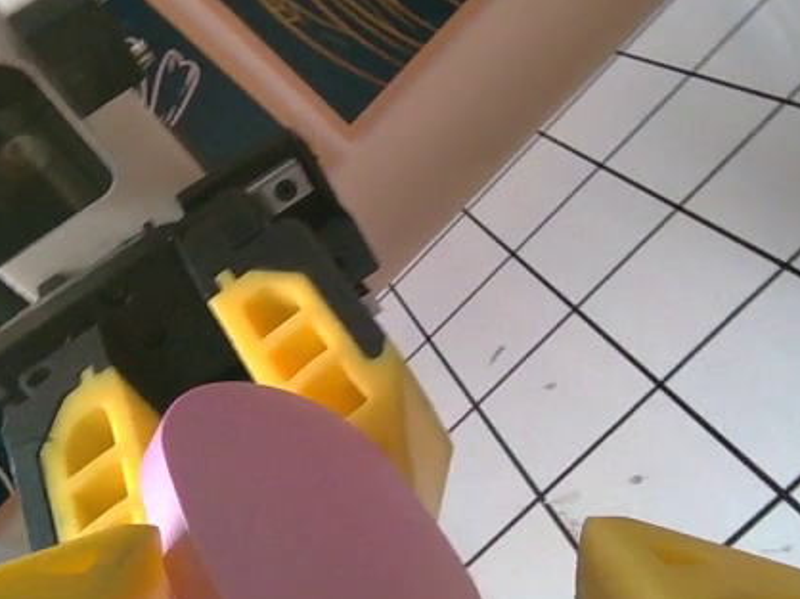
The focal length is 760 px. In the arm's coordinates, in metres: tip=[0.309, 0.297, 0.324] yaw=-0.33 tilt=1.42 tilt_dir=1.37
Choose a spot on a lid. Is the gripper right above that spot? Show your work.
Lid: pixel (322, 563)
Where the gripper would land: (387, 569)
Gap right in the image ~ -0.005 m
Gap up in the image ~ 0.000 m
Image right, in the arm's axes = (cos(yaw), sin(yaw)) = (cos(-0.33), sin(-0.33)) = (0.946, -0.324)
Image up, in the arm's axes = (-sin(yaw), cos(yaw)) = (0.324, 0.946)
Move = gap right * image right + gap up * image up = -0.005 * (0.946, -0.324) + 0.000 * (0.324, 0.946) = (-0.005, 0.002) m
New position = tip + move = (0.309, 0.297) + (-0.005, 0.002) = (0.304, 0.299) m
Length of the move = sqrt((-0.005)**2 + 0.002**2) = 0.005 m
Lined up (within 0.02 m)? 0.005 < 0.02, so yes
